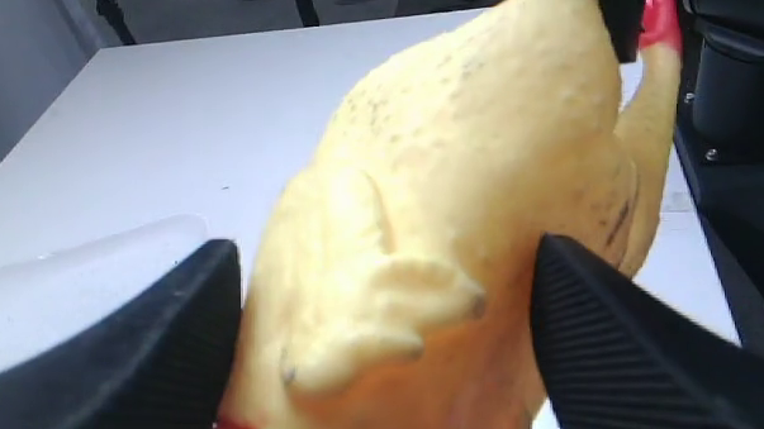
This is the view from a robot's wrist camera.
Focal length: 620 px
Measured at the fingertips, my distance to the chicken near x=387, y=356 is 2 centimetres.
